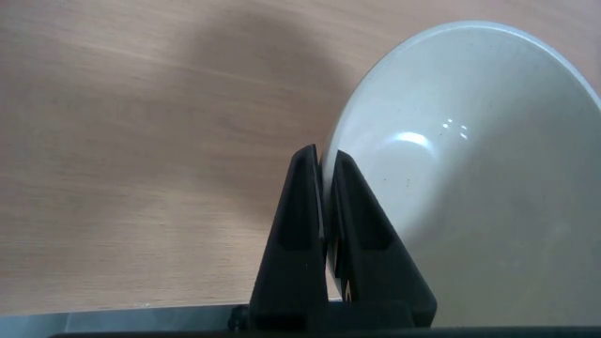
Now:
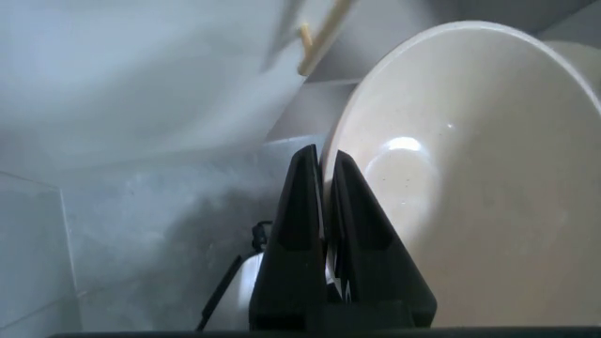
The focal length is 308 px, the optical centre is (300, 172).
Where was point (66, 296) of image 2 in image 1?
out of view
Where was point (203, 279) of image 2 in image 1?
out of view
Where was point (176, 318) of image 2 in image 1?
out of view
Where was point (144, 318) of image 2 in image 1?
out of view
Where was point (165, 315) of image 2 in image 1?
out of view
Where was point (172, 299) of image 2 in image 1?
out of view
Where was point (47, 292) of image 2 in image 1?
out of view
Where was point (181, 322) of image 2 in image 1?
out of view
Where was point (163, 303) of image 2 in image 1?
out of view
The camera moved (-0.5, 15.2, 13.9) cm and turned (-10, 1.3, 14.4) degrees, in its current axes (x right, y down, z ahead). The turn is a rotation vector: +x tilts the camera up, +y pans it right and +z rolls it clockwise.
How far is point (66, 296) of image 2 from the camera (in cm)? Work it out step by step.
In image 1: out of view, so can't triangulate
Depth by eye ≈ 60.7 cm
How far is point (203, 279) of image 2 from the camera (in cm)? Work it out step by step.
In image 1: out of view, so can't triangulate
Depth by eye ≈ 73.5 cm
